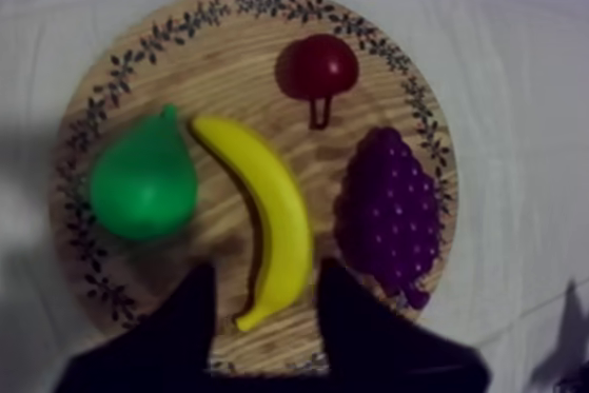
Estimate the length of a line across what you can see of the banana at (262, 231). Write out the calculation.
Real size ≈ 13.1 cm
Edges: (238, 123), (280, 309)
Apparent size = √((280 - 238)² + (309 - 123)²) = 191 px
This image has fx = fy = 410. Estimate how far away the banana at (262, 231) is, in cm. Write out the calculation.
Distance from the camera = focal length × real size / apparent size = 410 × 13.1 / 191 = 28.1 cm
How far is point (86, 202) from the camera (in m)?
0.269
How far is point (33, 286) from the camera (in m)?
0.266
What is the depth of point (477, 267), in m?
0.350
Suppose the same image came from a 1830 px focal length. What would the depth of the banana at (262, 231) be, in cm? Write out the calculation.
Distance from the camera = focal length × real size / apparent size = 1830 × 13.1 / 191 = 125.5 cm
